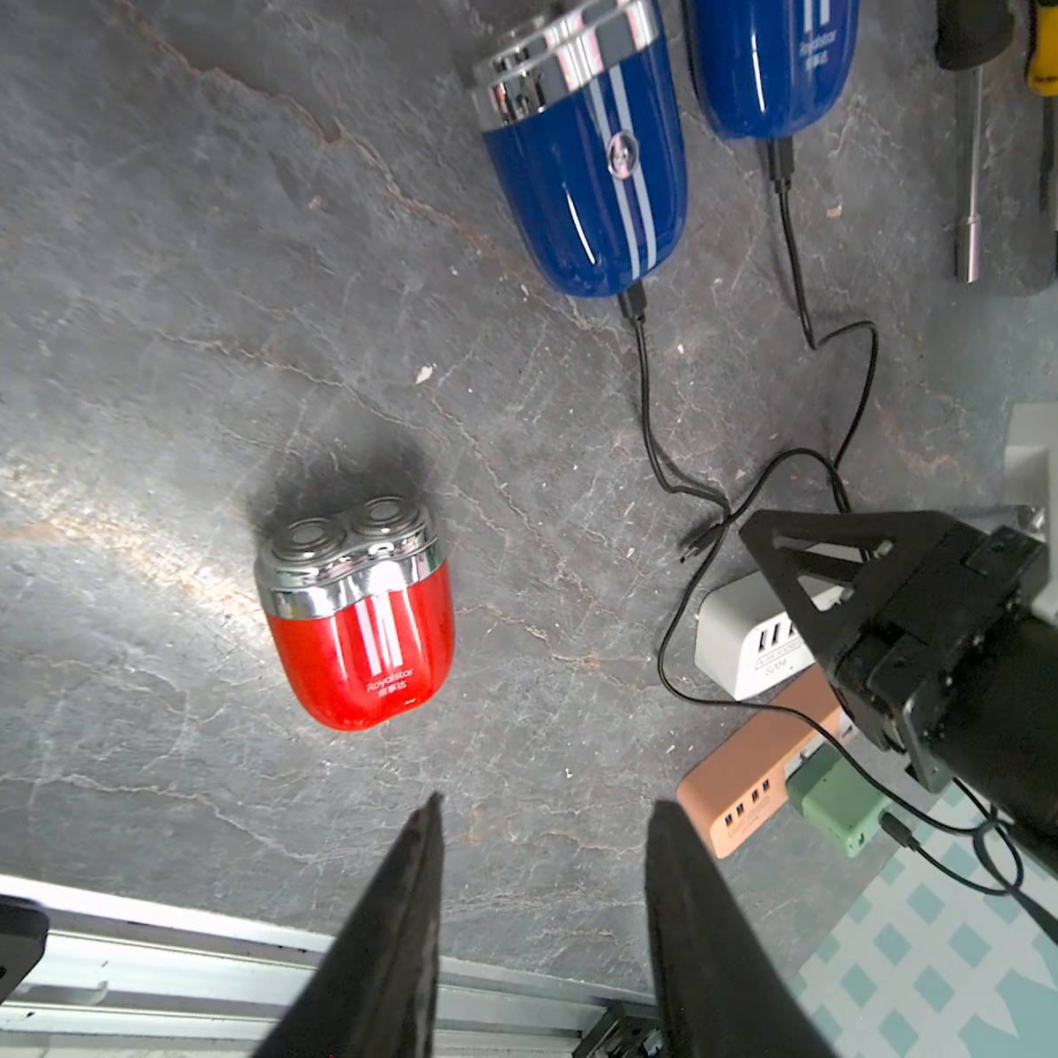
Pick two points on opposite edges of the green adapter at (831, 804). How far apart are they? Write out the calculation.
True size ~ 4.3 cm
Opposite edges: (813, 825), (861, 773)
Size in the image = sqrt((861 - 813)**2 + (825 - 773)**2) = 71 px
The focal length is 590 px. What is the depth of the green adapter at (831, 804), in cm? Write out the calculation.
Depth = focal length * true size / size in the image = 590 * 4.3 / 71 = 35.7 cm
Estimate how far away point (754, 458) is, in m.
0.287
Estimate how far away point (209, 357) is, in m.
0.160
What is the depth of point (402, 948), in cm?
7.1
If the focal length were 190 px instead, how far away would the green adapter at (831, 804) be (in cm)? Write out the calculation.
Depth = focal length * true size / size in the image = 190 * 4.3 / 71 = 11.5 cm
